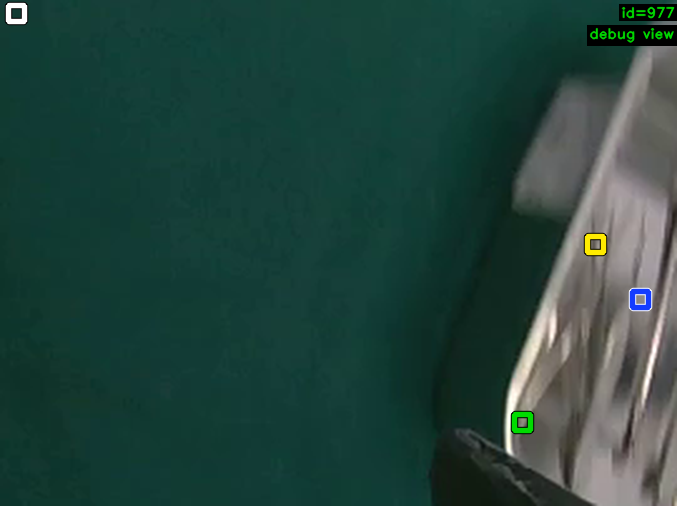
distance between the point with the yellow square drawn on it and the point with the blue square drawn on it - 2.9 cm
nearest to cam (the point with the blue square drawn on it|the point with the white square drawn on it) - the point with the white square drawn on it
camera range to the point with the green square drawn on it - 33.9 cm
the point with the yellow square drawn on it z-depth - 35.5 cm
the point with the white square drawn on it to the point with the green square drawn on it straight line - 20.9 cm
